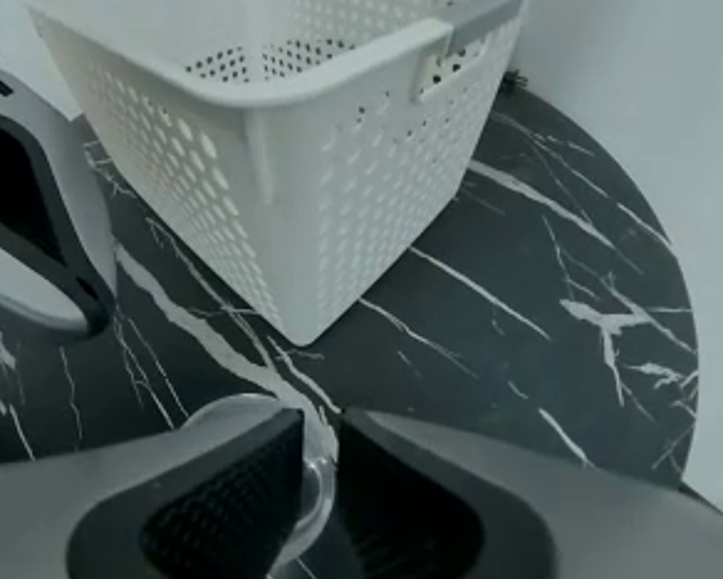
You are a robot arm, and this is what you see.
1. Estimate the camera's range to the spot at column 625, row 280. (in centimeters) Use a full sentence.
The z-distance from the camera to the spot at column 625, row 280 is 32.5 cm.
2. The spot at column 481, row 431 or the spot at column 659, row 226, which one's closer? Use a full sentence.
Looking at the spot at column 659, row 226 and the spot at column 481, row 431, what sits nearer the lens is the spot at column 481, row 431.
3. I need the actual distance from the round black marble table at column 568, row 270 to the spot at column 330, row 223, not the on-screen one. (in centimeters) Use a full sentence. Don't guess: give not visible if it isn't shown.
From the round black marble table at column 568, row 270 to the spot at column 330, row 223 it is 26.2 cm.
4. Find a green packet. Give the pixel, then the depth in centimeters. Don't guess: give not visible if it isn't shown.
not visible
